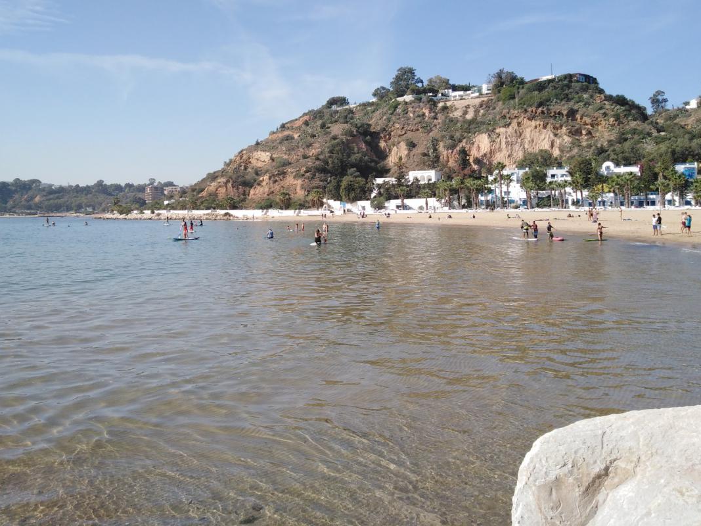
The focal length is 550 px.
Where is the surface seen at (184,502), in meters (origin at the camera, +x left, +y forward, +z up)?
(1.45, 4.73, -2.09)

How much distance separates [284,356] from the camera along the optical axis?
9380mm

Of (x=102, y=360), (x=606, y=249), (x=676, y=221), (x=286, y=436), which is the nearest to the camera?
(x=286, y=436)

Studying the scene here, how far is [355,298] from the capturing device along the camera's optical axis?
15521 mm

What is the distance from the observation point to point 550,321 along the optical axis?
38.6 feet

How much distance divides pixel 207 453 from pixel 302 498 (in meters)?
1.40

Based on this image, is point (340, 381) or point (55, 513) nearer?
point (55, 513)

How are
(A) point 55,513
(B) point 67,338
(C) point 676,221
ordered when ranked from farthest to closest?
(C) point 676,221
(B) point 67,338
(A) point 55,513

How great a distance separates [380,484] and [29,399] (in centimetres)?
517

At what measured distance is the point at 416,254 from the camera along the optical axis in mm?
30315

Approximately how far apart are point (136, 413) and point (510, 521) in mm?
4625

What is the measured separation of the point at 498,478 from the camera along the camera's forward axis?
5.09m

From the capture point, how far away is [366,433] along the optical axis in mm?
6139

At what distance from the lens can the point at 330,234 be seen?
55.6 metres

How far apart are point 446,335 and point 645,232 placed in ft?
122

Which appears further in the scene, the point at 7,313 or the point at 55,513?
the point at 7,313

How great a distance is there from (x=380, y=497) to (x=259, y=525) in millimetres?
1083

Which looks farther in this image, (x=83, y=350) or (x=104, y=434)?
(x=83, y=350)

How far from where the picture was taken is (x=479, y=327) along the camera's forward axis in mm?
11356

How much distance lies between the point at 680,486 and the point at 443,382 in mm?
5108

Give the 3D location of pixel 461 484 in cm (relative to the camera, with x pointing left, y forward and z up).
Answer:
(-100, 499, -201)

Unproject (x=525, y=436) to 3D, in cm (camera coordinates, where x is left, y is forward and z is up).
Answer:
(-187, 591, -186)

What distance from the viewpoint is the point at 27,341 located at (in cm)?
1067
